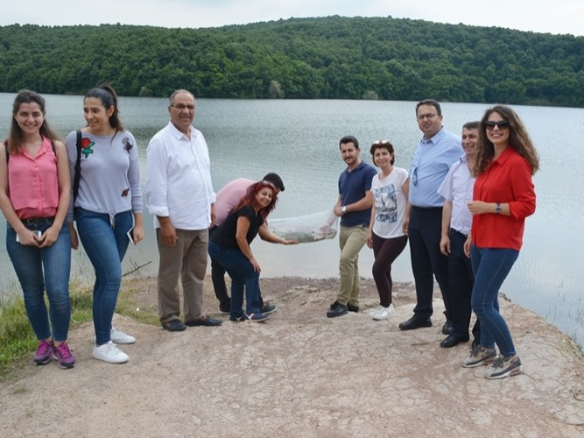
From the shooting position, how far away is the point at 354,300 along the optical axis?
20.7ft

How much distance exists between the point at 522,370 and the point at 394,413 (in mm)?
1133

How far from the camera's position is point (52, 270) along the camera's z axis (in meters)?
3.82

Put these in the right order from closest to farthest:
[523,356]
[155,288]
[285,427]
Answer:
1. [285,427]
2. [523,356]
3. [155,288]

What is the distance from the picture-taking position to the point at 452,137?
4.82m

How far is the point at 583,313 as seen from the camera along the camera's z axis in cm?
810

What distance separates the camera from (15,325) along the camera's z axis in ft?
16.7

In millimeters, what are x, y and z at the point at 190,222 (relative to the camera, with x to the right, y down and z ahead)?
(-878, 34, 4762)

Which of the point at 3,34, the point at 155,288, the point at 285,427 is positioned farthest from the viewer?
the point at 3,34

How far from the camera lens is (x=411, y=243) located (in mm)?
5030

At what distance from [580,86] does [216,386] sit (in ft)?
240

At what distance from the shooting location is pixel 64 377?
156 inches

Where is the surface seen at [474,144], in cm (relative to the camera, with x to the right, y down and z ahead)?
(143, -58, 438)

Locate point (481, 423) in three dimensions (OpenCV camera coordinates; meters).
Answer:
(1.21, 1.31, 3.57)

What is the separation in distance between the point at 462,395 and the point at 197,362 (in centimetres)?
202

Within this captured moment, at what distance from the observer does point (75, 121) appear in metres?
28.5

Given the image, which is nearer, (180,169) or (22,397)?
(22,397)

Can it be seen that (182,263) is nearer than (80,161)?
No

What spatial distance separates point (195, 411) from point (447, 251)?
2.36 metres

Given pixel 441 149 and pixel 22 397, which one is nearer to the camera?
pixel 22 397

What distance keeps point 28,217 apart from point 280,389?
7.07 feet

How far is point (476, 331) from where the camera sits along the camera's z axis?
450 centimetres

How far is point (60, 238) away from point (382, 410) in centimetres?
252
